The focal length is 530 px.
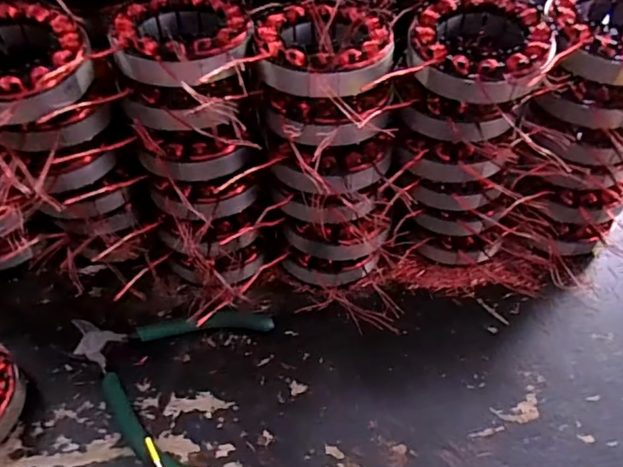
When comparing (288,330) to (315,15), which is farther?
(288,330)

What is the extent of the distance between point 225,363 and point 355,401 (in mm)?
98

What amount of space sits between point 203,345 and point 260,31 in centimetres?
22.3

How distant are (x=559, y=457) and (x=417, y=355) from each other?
0.113 metres

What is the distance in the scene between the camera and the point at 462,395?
37.1cm

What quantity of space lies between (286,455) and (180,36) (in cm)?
28.8

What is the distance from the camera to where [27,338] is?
0.394 metres

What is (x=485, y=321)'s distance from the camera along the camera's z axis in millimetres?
411

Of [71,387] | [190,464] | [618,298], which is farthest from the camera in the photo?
[618,298]

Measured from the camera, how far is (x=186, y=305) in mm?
420

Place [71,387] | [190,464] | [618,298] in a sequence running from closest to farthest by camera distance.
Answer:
[190,464]
[71,387]
[618,298]

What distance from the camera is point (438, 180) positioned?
36.8cm

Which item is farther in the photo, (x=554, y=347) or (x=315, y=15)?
(x=554, y=347)

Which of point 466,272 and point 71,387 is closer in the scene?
point 71,387

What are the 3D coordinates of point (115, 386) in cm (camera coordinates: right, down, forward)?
(-13.6, 10.7, 36.8)

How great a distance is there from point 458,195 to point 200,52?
200 millimetres

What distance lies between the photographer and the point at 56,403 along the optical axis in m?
0.364

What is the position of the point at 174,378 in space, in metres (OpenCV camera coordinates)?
(-0.097, 0.104, 0.376)

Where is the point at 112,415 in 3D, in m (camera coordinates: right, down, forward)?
(-0.135, 0.123, 0.357)

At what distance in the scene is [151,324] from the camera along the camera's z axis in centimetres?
40.2

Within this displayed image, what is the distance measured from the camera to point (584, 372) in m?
0.383

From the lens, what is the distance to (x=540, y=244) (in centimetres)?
43.3

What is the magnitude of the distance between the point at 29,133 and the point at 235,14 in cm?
14.6
